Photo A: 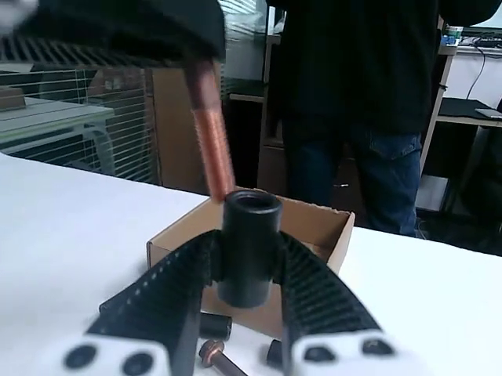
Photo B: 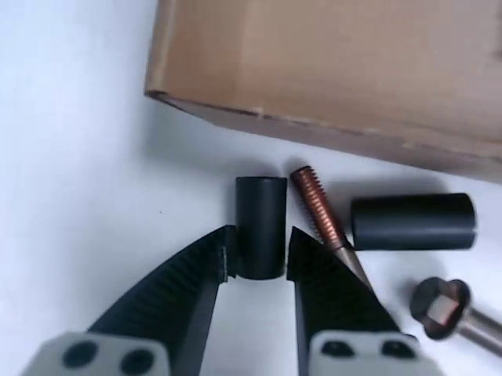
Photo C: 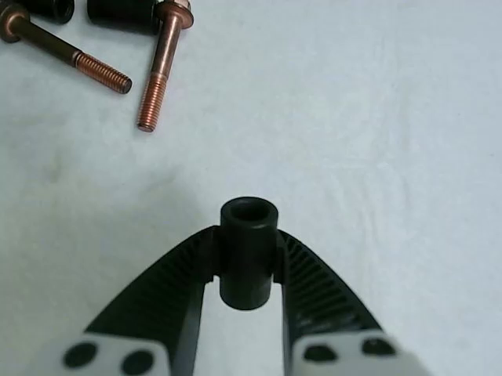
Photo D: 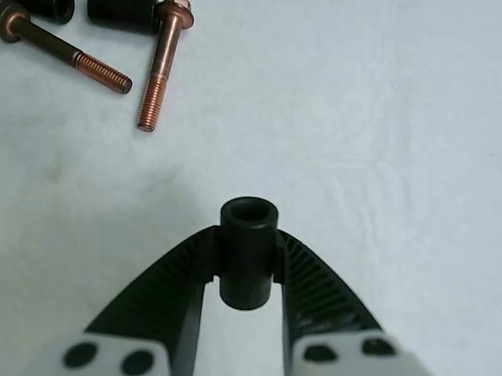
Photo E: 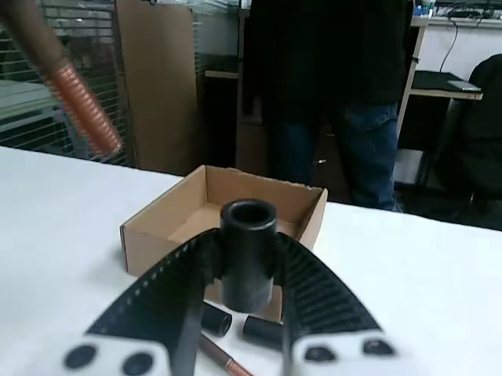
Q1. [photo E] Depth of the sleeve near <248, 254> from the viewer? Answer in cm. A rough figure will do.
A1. about 12 cm

